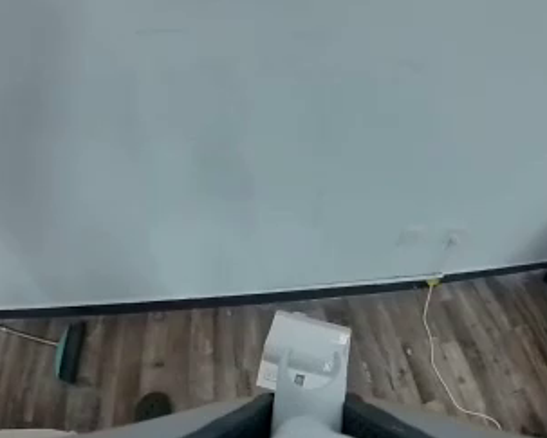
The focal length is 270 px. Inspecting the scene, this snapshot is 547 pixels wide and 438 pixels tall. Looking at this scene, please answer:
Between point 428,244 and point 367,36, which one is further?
point 428,244

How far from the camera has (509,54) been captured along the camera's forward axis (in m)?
0.539

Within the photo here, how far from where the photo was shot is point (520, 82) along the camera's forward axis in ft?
1.916

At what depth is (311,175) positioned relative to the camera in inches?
30.55

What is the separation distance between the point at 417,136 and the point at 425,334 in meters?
0.846

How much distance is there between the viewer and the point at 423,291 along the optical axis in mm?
1183

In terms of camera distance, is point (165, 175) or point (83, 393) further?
point (83, 393)

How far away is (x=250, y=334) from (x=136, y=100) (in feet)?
2.915

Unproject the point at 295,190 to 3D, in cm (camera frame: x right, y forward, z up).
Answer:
(6.2, 80.3, 8.5)

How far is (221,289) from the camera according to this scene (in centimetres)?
106.8

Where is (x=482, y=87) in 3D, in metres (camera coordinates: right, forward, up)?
(0.560, 0.605, 0.389)

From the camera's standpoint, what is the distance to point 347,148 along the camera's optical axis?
28.65 inches

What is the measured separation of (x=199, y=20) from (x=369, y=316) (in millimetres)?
1166

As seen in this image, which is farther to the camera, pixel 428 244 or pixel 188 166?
pixel 428 244

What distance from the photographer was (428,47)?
0.552m

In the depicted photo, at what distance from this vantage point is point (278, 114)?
65.6 centimetres

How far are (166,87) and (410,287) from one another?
124.0 cm
